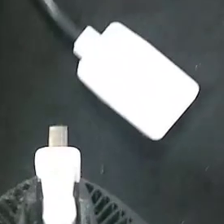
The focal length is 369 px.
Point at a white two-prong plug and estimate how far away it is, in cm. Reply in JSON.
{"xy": [59, 163], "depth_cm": 12.6}
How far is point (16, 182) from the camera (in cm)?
18.2
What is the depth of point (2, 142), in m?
0.180
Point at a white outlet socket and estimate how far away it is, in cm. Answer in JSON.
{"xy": [137, 90], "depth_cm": 15.8}
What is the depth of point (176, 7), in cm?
17.1
